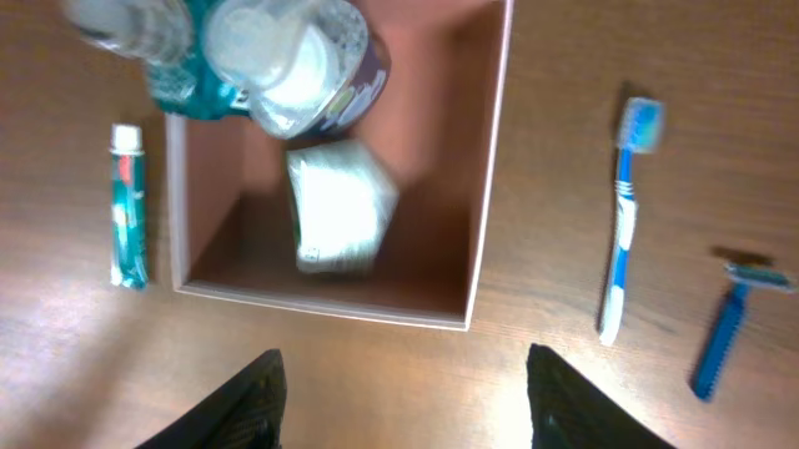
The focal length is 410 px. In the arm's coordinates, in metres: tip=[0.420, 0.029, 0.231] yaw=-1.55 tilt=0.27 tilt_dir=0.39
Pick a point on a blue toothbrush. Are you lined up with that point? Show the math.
Blue toothbrush: pixel (642, 120)
Where the gripper would land: (427, 215)
Offset right in the picture ≈ 0.153 m
Offset up in the picture ≈ 0.073 m
Picture right, in the arm's axes = (cos(yaw), sin(yaw)) = (cos(-1.55), sin(-1.55)) = (0.021, -1.000)
Picture up, in the arm's axes = (-sin(yaw), cos(yaw)) = (1.000, 0.021)
Move = offset right × picture right + offset up × picture up = 0.153 × (0.021, -1.000) + 0.073 × (1.000, 0.021) = (0.076, -0.151) m
Target = tip + move = (0.420, 0.029) + (0.076, -0.151) = (0.496, -0.122) m
Length of the move = √(0.076² + (-0.151)²) = 0.169 m
Lined up (within 0.02 m)? 0.169 ≥ 0.02, so no
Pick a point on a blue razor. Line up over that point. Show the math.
Blue razor: pixel (750, 278)
Where the gripper would land: (427, 215)
Offset right in the picture ≈ 0.238 m
Offset up in the picture ≈ -0.041 m
Picture right, in the arm's axes = (cos(yaw), sin(yaw)) = (cos(-1.55), sin(-1.55)) = (0.021, -1.000)
Picture up, in the arm's axes = (-sin(yaw), cos(yaw)) = (1.000, 0.021)
Move = offset right × picture right + offset up × picture up = 0.238 × (0.021, -1.000) + (-0.041) × (1.000, 0.021) = (-0.036, -0.239) m
Target = tip + move = (0.420, 0.029) + (-0.036, -0.239) = (0.384, -0.210) m
Length of the move = √((-0.036)² + (-0.239)²) = 0.242 m
Lined up before moving (within 0.02 m)? 0.242 ≥ 0.02, so no
